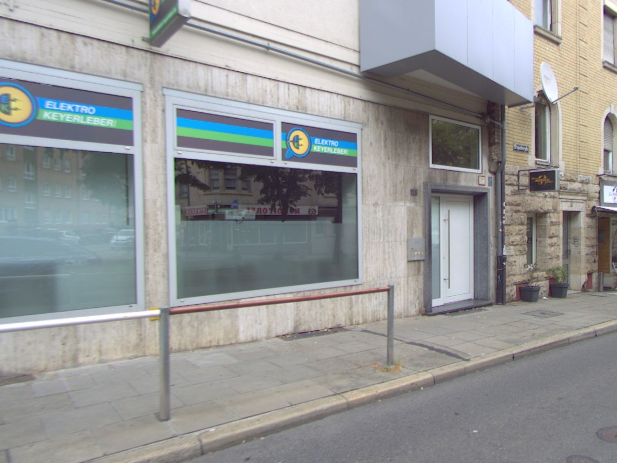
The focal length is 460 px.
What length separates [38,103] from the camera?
5235 millimetres

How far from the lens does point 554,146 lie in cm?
1195

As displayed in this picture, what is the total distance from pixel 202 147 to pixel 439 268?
5.45 metres

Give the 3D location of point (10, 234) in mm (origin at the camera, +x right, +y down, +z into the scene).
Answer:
(-3055, 37, 5130)

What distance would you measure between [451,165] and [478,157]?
1.06m

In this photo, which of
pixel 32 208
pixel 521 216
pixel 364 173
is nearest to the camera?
pixel 32 208

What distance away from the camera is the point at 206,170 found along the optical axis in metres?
12.1

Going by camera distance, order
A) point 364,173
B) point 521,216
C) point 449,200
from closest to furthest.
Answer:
1. point 364,173
2. point 449,200
3. point 521,216

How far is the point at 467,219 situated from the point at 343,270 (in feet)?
12.3

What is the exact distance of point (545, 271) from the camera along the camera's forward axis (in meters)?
11.3

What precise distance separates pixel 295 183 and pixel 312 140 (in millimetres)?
3634

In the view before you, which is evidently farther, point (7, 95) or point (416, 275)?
point (416, 275)

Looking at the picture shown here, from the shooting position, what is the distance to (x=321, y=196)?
9935mm

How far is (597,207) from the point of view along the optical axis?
1261cm

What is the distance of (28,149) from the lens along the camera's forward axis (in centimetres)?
563

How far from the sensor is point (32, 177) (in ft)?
18.5

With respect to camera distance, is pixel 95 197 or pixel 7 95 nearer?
pixel 7 95

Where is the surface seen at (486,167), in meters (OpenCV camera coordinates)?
(3.96, -1.37, 9.90)

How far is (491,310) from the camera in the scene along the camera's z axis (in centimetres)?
891

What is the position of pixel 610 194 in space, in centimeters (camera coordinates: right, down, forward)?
(916, -109, 1317)

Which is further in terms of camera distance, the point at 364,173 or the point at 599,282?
the point at 599,282

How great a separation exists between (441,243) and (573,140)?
19.4ft

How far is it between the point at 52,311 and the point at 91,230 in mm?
929
